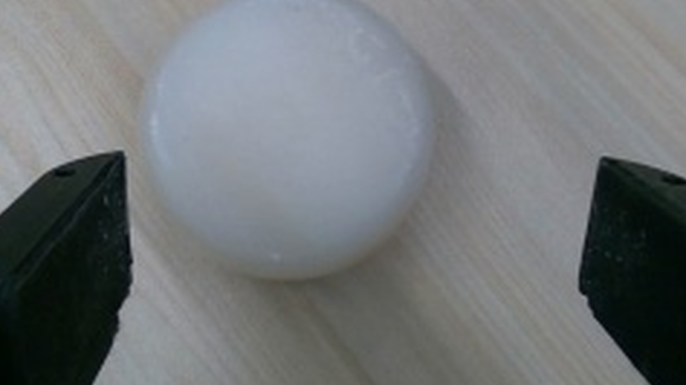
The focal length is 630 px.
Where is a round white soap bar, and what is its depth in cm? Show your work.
Position in the image: (288, 120)
Endpoints: (188, 28), (389, 228)
Size in pixels = √((389 − 188)² + (228 − 28)²) = 284 px
True size ≈ 6.0 cm
Depth = focal length × true size ÷ size in pixels = 630 × 6.0 ÷ 284 = 13.3 cm
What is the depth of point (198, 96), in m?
0.131
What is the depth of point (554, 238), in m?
0.164
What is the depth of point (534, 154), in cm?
16.7
